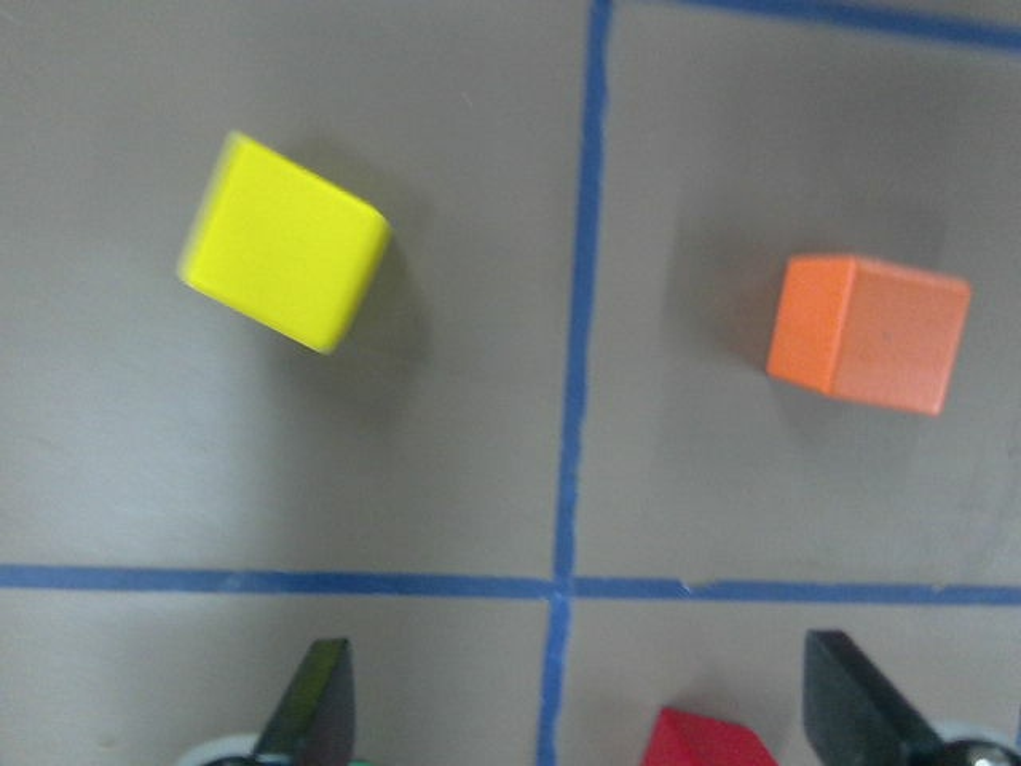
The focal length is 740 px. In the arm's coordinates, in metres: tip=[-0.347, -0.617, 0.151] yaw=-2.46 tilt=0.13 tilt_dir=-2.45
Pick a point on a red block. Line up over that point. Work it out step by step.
Red block: pixel (686, 741)
Where the gripper would land: (498, 482)
Gap right in the picture ≈ 0.077 m
Gap up in the picture ≈ -0.114 m
Picture right, in the arm's axes = (cos(yaw), sin(yaw)) = (cos(-2.46), sin(-2.46)) = (-0.777, -0.630)
Picture up, in the arm's axes = (-sin(yaw), cos(yaw)) = (0.630, -0.777)
Move = gap right · picture right + gap up · picture up = 0.077 · (-0.777, -0.630) + (-0.114) · (0.630, -0.777) = (-0.132, 0.040) m
New position = tip + move = (-0.347, -0.617) + (-0.132, 0.040) = (-0.479, -0.577) m
Distance to move = √((-0.132)² + 0.040²) = 0.138 m
Lined up before the move (within 0.02 m)? 0.138 ≥ 0.02, so no
